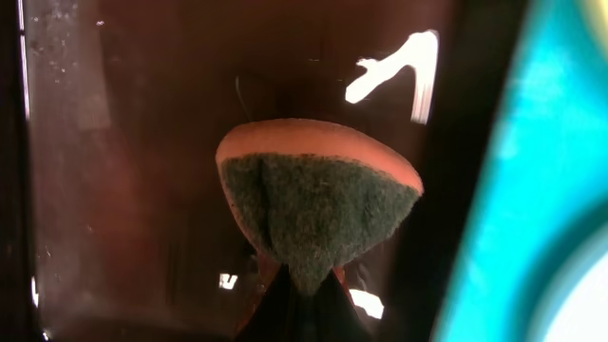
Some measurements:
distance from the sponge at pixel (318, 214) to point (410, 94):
0.075 m
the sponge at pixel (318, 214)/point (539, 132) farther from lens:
point (539, 132)
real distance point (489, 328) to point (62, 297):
0.212 m
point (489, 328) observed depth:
0.150 m
